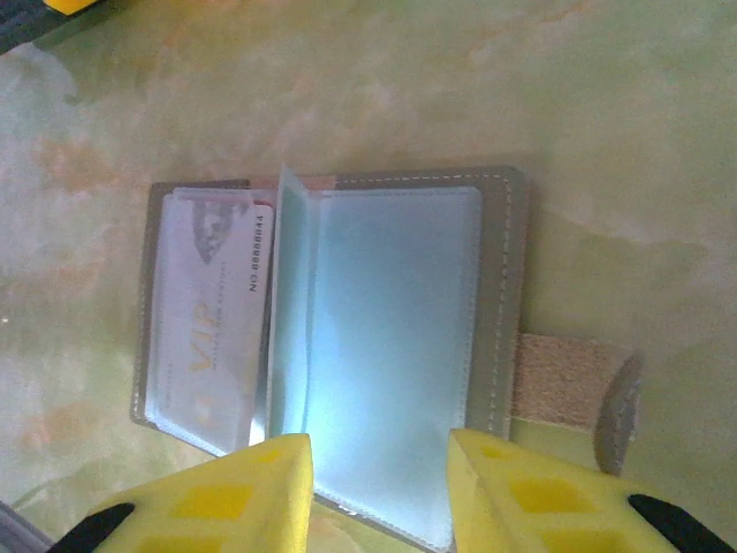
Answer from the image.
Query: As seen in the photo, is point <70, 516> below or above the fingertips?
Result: below
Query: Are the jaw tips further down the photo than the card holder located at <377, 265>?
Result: yes
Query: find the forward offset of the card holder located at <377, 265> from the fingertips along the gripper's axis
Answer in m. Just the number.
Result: 0.048
